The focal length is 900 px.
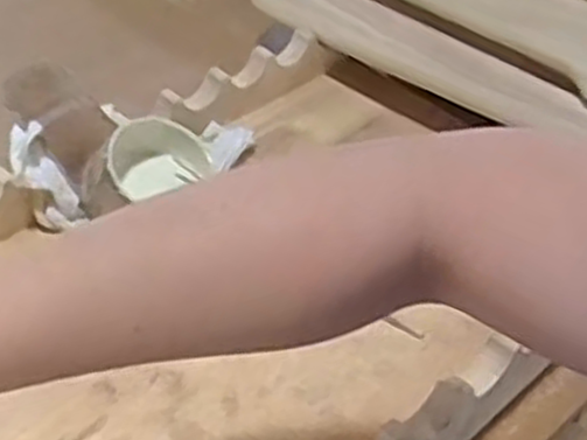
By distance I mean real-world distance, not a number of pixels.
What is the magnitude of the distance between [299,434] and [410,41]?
1.173 feet

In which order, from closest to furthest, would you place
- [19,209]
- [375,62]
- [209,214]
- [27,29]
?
[209,214]
[19,209]
[375,62]
[27,29]

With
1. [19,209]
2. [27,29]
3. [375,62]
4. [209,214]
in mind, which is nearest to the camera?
[209,214]

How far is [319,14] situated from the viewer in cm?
78.9

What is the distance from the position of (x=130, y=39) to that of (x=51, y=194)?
0.319 meters

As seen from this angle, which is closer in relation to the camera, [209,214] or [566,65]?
[209,214]

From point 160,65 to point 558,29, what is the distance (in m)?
0.389

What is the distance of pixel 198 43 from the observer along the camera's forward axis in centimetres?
90.9

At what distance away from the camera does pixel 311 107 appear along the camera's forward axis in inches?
30.74

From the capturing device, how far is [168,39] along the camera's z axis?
2.991 ft

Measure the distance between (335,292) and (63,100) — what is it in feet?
1.239

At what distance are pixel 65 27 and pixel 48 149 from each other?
31.9 cm

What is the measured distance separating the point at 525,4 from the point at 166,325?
1.505 ft

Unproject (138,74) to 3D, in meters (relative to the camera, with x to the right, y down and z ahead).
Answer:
(-0.151, -0.142, 0.879)

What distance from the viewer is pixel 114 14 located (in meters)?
0.940

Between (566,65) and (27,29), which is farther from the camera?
(27,29)

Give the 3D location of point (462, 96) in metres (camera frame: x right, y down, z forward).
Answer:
(0.139, -0.102, 0.738)

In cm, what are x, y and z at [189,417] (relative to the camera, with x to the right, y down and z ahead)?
(-6.3, 12.0, 55.3)

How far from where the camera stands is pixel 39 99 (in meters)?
0.649

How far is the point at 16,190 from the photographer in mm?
631

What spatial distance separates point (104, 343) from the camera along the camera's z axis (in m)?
0.354

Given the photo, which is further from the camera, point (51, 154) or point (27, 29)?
point (27, 29)

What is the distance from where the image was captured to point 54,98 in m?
0.653
